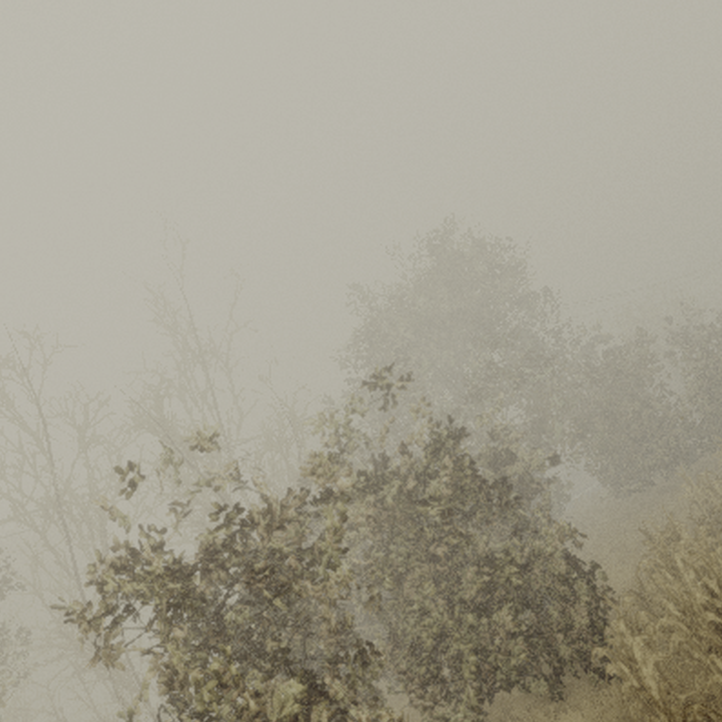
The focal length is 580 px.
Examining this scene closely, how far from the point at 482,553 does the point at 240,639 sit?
4.87 m

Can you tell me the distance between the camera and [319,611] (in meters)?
10.9

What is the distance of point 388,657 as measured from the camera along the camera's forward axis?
10.3 m

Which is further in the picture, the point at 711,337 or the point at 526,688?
the point at 711,337

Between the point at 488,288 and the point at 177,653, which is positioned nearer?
the point at 177,653

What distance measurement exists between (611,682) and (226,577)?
5729 millimetres

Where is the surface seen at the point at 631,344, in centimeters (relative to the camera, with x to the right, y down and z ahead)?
(1088, -61, 2289)

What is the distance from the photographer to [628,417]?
884 inches

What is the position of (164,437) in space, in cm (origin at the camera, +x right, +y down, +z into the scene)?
(-522, 208, 1575)

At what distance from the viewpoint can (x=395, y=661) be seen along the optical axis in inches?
403

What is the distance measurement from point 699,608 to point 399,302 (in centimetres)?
1768

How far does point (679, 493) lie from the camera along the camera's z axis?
1981cm

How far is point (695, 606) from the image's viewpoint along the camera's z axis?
288 inches

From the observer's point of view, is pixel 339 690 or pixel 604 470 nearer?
pixel 339 690

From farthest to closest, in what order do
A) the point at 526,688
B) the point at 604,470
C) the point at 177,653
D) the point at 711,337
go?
the point at 604,470 > the point at 711,337 > the point at 526,688 > the point at 177,653

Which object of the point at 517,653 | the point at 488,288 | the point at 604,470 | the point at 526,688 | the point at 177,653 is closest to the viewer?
the point at 177,653

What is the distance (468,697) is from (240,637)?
4.48m

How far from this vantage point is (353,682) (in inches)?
264

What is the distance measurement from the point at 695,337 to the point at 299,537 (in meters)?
22.9

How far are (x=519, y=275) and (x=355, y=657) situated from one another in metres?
18.6

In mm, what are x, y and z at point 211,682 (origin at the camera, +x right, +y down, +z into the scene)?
(-1268, 2765, 4976)

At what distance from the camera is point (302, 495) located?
24.0 feet

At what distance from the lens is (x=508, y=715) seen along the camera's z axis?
10.5m
